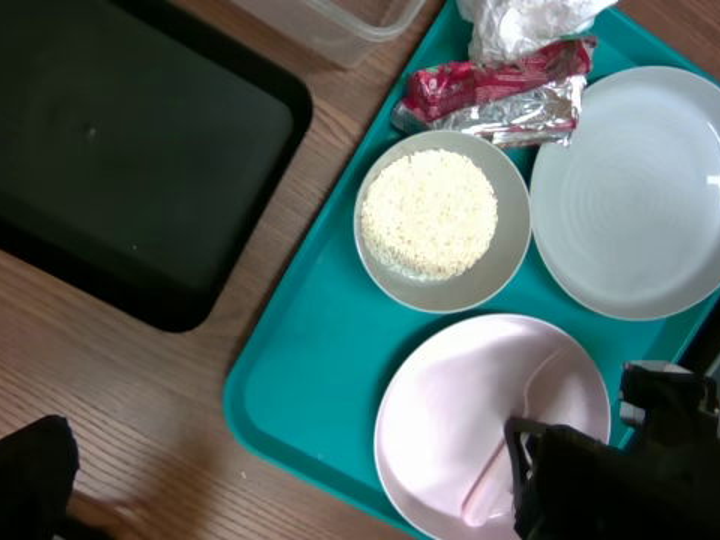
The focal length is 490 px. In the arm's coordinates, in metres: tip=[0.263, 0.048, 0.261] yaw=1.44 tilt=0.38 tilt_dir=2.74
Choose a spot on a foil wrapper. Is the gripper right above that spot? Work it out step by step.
Foil wrapper: pixel (531, 119)
Spot straight below the gripper: (266, 283)
Error right in the image ≈ 0.175 m
Error up in the image ≈ 0.115 m
Image right, in the arm's axes = (cos(yaw), sin(yaw)) = (cos(1.44), sin(1.44)) = (0.130, 0.991)
Image up, in the arm's axes = (-sin(yaw), cos(yaw)) = (-0.991, 0.130)
Move = error right × image right + error up × image up = 0.175 × (0.130, 0.991) + 0.115 × (-0.991, 0.130) = (-0.091, 0.188) m
Target = tip + move = (0.263, 0.048) + (-0.091, 0.188) = (0.172, 0.236) m
Length of the move = √((-0.091)² + 0.188²) = 0.209 m
Lined up (within 0.02 m)? 0.209 ≥ 0.02, so no
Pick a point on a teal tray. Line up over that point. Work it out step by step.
Teal tray: pixel (333, 339)
Spot straight below the gripper: (266, 283)
Error right in the image ≈ 0.051 m
Error up in the image ≈ -0.044 m
Image right, in the arm's axes = (cos(yaw), sin(yaw)) = (cos(1.44), sin(1.44)) = (0.130, 0.991)
Image up, in the arm's axes = (-sin(yaw), cos(yaw)) = (-0.991, 0.130)
Move = error right × image right + error up × image up = 0.051 × (0.130, 0.991) + (-0.044) × (-0.991, 0.130) = (0.050, 0.045) m
Target = tip + move = (0.263, 0.048) + (0.050, 0.045) = (0.313, 0.093) m
Length of the move = √(0.050² + 0.045²) = 0.067 m
Already lined up (within 0.02 m)? 0.067 ≥ 0.02, so no
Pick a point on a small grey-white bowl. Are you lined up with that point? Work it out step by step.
Small grey-white bowl: pixel (450, 294)
Spot straight below the gripper: (266, 283)
Error right in the image ≈ 0.133 m
Error up in the image ≈ -0.007 m
Image right, in the arm's axes = (cos(yaw), sin(yaw)) = (cos(1.44), sin(1.44)) = (0.130, 0.991)
Image up, in the arm's axes = (-sin(yaw), cos(yaw)) = (-0.991, 0.130)
Move = error right × image right + error up × image up = 0.133 × (0.130, 0.991) + (-0.007) × (-0.991, 0.130) = (0.024, 0.131) m
Target = tip + move = (0.263, 0.048) + (0.024, 0.131) = (0.287, 0.179) m
Length of the move = √(0.024² + 0.131²) = 0.133 m
Lined up (within 0.02 m)? 0.133 ≥ 0.02, so no
